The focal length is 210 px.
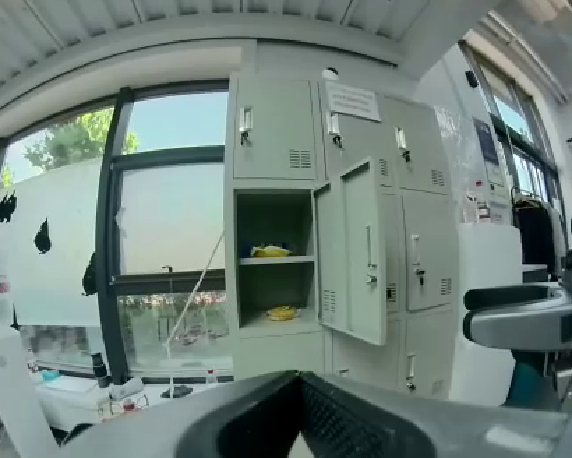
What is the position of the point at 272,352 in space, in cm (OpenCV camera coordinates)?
(-4.3, 36.5, 55.7)

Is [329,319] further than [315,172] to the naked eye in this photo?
No

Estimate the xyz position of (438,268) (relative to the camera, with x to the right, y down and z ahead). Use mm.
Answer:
(588, 135, 688)

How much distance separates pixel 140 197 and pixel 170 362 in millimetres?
1145

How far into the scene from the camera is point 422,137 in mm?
779

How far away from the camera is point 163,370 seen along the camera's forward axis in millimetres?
1144

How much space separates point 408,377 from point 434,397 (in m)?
0.227

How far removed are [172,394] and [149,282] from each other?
70.3 centimetres

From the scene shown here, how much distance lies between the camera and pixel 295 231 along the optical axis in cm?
104.2

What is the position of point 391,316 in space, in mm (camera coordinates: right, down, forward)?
(362, 291, 628)

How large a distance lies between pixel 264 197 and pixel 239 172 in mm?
121

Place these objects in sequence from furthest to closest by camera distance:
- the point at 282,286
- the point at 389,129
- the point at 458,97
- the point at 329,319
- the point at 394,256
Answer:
the point at 458,97
the point at 282,286
the point at 389,129
the point at 394,256
the point at 329,319

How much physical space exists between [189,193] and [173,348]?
109.5 cm

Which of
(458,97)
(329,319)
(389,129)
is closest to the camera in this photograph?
(329,319)

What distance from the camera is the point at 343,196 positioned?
1.755 ft

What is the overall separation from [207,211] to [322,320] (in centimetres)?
105.4

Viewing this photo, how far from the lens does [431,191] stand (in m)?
0.739

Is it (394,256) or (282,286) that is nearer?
(394,256)

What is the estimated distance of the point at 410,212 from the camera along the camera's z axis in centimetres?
70.4

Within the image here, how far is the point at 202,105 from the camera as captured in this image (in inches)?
59.07

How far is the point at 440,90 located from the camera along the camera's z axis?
4.743ft

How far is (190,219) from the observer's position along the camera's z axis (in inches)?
51.82
